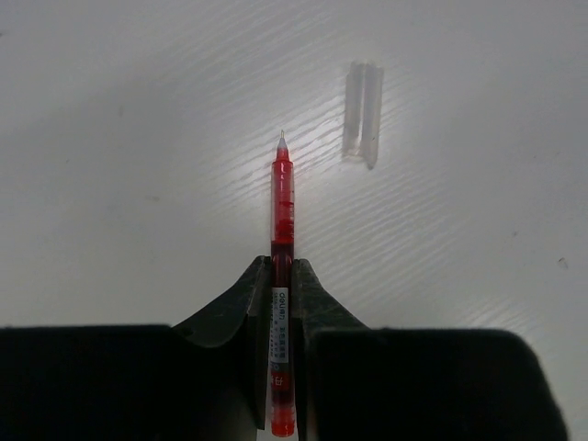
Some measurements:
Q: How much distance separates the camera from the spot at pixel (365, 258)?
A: I'd say 15.2 cm.
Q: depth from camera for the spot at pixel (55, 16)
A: I'd say 16.1 cm.
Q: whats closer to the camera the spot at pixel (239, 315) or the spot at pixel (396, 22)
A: the spot at pixel (239, 315)
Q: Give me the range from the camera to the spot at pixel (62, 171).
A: That's 15.4 cm.
